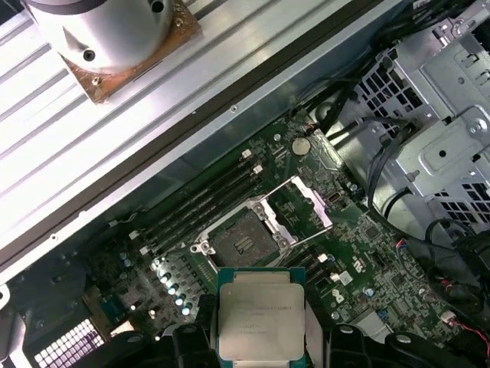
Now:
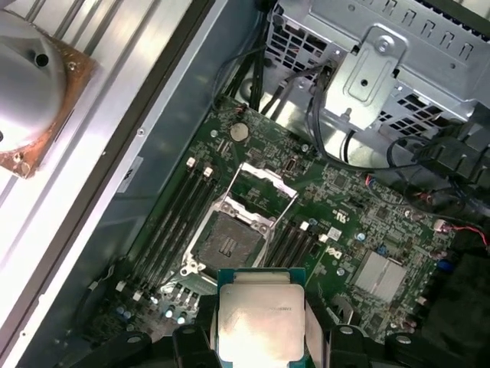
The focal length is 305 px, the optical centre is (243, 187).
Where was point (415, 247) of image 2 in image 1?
[415, 326]
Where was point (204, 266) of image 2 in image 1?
[214, 251]
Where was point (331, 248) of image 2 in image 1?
[336, 289]
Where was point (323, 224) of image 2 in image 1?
[339, 264]
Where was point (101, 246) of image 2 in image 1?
[140, 192]
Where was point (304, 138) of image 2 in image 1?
[356, 178]
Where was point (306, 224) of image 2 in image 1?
[325, 257]
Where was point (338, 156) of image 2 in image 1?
[380, 209]
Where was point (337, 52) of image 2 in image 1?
[428, 115]
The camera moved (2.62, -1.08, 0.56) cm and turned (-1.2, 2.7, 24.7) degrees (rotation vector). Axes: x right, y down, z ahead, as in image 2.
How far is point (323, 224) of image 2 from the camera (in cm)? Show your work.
Match in image 1: (339, 264)
Lens distortion: small
With the camera's turn undone = (339, 264) rotated by (1.2, -2.7, -24.7) degrees = (345, 213)
Disparity in x = 345 - 323 = 22 px
Pixels from centre = 345 - 243 = 102 px
Depth = (focal length * move right - pixels from centre * move ahead) / disparity = (305 * 2.62 - 102 * 0.56) / 22 = (799.1 - 57.12) / 22 = 741.98 / 22 = 33.7 cm
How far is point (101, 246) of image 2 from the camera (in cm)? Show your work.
Match in image 1: (140, 192)
Lens distortion: small
With the camera's turn undone = (140, 192) rotated by (1.2, -2.7, -24.7) degrees = (135, 232)
Disparity in x = 135 - 101 = 34 px
Pixels from centre = 135 - 243 = -108 px
Depth = (focal length * move right - pixels from centre * move ahead) / disparity = (305 * 2.62 - (-108) * 0.56) / 34 = (799.1 - (-60.48)) / 34 = 859.58 / 34 = 25.3 cm
